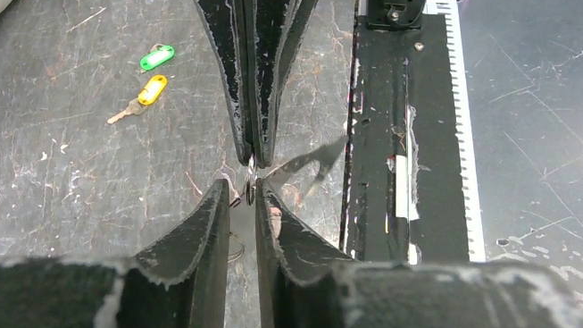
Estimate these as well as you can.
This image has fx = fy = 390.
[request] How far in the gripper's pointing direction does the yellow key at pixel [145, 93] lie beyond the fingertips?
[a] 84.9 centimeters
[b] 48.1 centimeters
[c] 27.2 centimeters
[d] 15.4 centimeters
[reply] [c] 27.2 centimeters
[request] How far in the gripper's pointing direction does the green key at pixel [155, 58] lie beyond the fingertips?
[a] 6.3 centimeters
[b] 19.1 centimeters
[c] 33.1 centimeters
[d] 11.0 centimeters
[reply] [c] 33.1 centimeters
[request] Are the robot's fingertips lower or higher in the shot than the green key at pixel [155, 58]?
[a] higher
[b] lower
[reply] [b] lower
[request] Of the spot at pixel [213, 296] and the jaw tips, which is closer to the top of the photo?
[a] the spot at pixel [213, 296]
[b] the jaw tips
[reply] [b] the jaw tips
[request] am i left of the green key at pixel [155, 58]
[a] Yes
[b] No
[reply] [b] No
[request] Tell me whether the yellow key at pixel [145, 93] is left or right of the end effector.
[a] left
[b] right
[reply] [a] left
